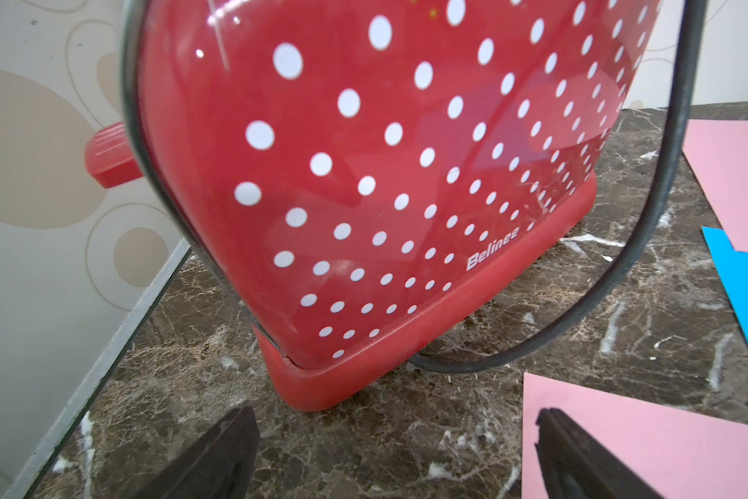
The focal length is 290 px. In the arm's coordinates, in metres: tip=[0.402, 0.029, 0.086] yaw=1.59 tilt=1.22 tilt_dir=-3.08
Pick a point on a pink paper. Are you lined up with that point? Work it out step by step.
Pink paper: at (722, 467)
Going straight down, the gripper lands at: (411, 468)
Offset right in the image ≈ 0.152 m
Offset up in the image ≈ -0.002 m
Image right, in the arm's axes = (cos(yaw), sin(yaw)) = (cos(1.59), sin(1.59)) = (-0.019, 1.000)
Image up, in the arm's axes = (-sin(yaw), cos(yaw)) = (-1.000, -0.019)
Move = offset right × image right + offset up × image up = 0.152 × (-0.019, 1.000) + (-0.002) × (-1.000, -0.019) = (-0.001, 0.152) m
New position = tip + move = (0.402, 0.029) + (-0.001, 0.152) = (0.401, 0.181) m
Length of the move = √((-0.001)² + 0.152²) = 0.152 m
Lined up (within 0.02 m)? 0.152 ≥ 0.02, so no
